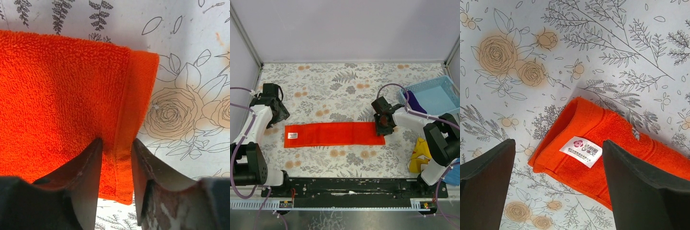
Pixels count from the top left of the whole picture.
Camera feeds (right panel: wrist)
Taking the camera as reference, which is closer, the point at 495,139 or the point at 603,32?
the point at 603,32

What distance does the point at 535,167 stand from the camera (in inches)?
10.15

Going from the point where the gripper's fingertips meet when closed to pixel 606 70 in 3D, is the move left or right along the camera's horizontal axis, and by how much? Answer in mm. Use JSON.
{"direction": "right", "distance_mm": 46}

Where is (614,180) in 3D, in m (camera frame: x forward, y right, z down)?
(0.119, 0.022, 0.037)

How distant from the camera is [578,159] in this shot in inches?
9.90

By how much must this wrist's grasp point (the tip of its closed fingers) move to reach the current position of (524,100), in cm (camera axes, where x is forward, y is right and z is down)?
(8.6, -4.6, -3.8)

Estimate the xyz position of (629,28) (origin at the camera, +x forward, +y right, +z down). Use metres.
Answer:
(0.211, 0.054, -0.088)

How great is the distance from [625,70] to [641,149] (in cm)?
9.1

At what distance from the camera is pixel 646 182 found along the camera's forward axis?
3.01 inches

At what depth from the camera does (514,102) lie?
235mm

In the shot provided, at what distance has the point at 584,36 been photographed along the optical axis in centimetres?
21.2

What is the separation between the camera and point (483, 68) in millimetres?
220

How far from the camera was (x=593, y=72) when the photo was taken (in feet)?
0.742

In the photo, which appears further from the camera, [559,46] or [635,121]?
[635,121]

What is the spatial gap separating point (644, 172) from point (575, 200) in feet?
0.738

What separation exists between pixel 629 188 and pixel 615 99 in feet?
0.507

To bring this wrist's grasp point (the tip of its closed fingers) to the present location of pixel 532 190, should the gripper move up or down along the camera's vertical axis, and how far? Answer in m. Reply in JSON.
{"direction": "down", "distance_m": 0.085}

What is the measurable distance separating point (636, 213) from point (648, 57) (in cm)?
17.8

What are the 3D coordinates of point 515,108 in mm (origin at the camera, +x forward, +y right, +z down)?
(237, -69, -8)

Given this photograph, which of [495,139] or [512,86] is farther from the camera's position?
[495,139]

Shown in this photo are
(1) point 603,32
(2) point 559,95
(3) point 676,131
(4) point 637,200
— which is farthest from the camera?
(3) point 676,131

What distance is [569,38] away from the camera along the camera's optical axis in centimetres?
21.3

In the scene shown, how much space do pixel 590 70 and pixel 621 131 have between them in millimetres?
76

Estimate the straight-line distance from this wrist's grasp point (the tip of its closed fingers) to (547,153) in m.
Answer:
0.104

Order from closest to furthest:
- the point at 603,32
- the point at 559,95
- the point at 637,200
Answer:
the point at 637,200 → the point at 603,32 → the point at 559,95

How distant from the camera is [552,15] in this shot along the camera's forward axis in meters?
0.204

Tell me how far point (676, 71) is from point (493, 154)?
0.206 meters
